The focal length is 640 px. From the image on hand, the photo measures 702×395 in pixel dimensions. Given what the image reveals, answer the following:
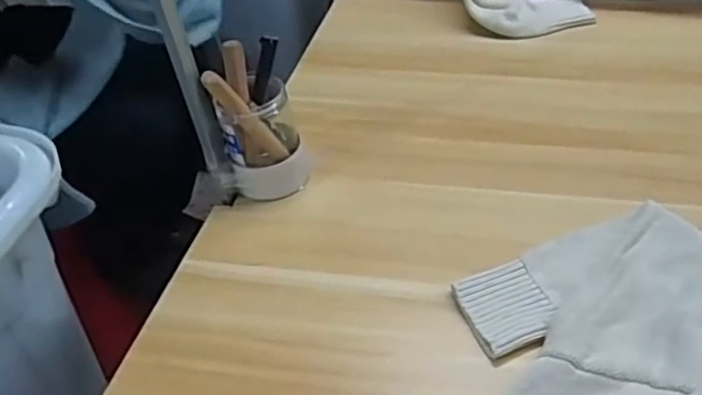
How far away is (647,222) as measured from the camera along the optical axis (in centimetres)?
58.2

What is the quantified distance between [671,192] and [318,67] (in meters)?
0.493

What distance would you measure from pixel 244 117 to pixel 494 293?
0.993 ft

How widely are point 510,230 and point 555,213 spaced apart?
54 mm

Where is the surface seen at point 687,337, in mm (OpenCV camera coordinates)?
(263, 109, 470)

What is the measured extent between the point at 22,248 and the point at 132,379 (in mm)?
260

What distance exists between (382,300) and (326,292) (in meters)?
0.053

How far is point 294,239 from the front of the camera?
0.652 meters

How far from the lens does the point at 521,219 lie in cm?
61.7

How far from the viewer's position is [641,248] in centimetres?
56.0

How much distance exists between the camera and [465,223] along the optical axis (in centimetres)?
62.0

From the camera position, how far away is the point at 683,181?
63.5 cm

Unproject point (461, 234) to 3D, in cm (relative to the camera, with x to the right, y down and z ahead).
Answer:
(11.1, 3.5, 61.3)

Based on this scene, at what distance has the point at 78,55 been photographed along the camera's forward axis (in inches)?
40.70

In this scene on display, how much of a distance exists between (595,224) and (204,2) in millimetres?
719

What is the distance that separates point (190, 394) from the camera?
0.553 meters

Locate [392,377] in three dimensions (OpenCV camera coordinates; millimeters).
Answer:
(37, 146, 524)

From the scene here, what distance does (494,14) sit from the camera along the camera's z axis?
86.8 centimetres
